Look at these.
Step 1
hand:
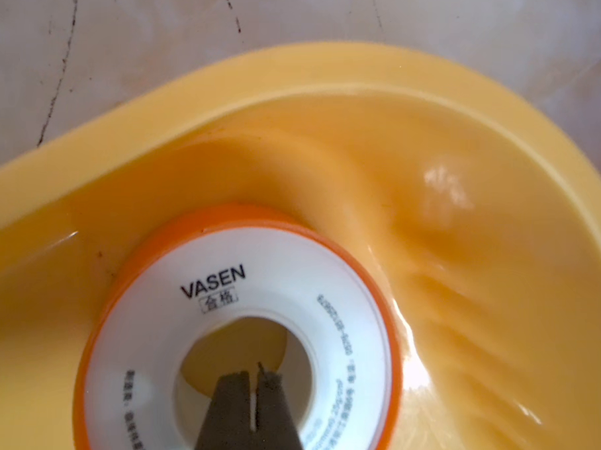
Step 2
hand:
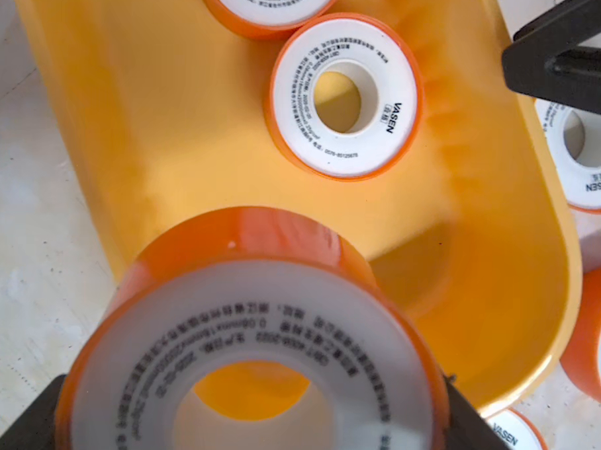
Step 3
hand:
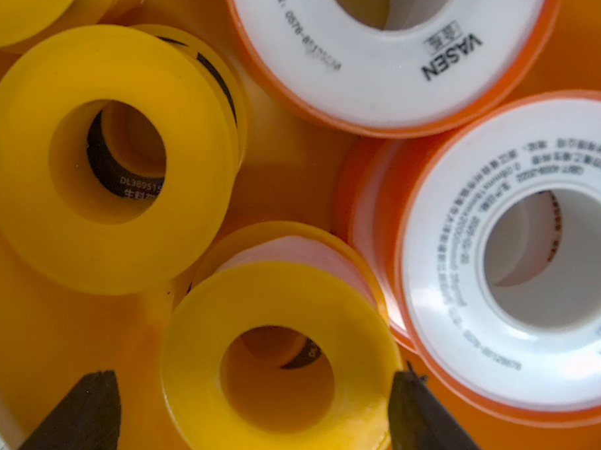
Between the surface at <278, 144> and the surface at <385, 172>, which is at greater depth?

surface at <278, 144>

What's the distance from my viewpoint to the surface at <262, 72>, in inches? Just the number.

3.4

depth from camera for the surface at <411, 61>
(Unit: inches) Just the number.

3.5

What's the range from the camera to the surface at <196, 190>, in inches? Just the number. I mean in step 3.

3.8

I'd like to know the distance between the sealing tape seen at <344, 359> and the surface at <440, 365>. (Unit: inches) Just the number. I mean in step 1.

1.8

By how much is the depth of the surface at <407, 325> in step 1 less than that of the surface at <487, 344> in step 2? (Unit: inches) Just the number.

2.8

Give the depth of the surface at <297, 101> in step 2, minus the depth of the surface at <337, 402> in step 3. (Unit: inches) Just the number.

3.3

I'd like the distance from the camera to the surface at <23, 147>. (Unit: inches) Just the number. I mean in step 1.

3.8

